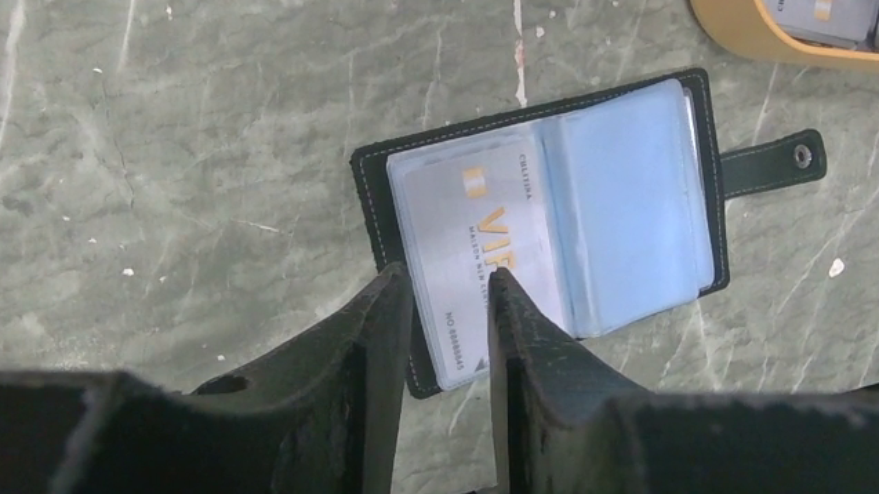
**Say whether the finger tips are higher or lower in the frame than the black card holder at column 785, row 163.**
In the frame, the finger tips appear lower than the black card holder at column 785, row 163.

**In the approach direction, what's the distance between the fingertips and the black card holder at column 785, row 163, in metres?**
That'd be 0.116 metres.

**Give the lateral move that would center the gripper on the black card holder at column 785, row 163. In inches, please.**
For the black card holder at column 785, row 163: 6.1 inches right.

